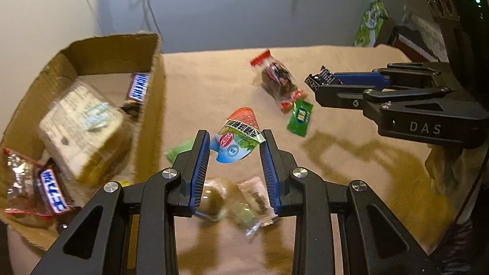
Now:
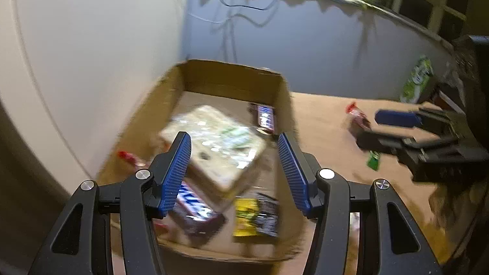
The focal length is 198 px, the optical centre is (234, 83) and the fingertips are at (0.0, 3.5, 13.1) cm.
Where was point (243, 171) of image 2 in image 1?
[95, 153]
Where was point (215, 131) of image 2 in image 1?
[75, 113]
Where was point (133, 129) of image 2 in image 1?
[15, 125]
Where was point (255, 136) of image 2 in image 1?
[114, 112]
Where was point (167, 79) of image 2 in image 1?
[47, 69]
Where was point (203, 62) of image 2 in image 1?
[83, 42]
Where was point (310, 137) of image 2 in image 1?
[205, 102]
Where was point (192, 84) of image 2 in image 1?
[83, 66]
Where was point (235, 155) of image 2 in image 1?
[89, 137]
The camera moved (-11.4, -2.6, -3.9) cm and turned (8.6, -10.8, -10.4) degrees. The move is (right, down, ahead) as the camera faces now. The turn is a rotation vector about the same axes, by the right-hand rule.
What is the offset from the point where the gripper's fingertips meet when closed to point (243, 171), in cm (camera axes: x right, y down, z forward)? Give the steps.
Same point in image 1: (95, 153)
Lens distortion: too large to triangulate
Depth: about 18.2 cm
Right of the camera: about 0.9 cm
Down from the camera: about 8.6 cm
Offset = (right, down, depth) - fingertips = (0.9, 8.6, 18.2) - (0.0, 3.5, 13.1) = (0.9, 5.1, 5.1) cm
Between the fingers? no
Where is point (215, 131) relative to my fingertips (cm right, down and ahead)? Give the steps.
Same point in image 1: (75, 113)
Lens distortion: too large to triangulate
Depth: about 21.6 cm
Right of the camera = (x - centre x) * depth / focal length = (215 - 234) * 21.6 / 198 = -2.1 cm
Down from the camera = (y - centre y) * depth / focal length = (131 - 83) * 21.6 / 198 = 5.2 cm
Offset = (right, down, depth) - fingertips = (-2.1, 5.2, 21.6) - (0.0, 3.5, 13.1) = (-2.1, 1.7, 8.5) cm
Between the fingers? no
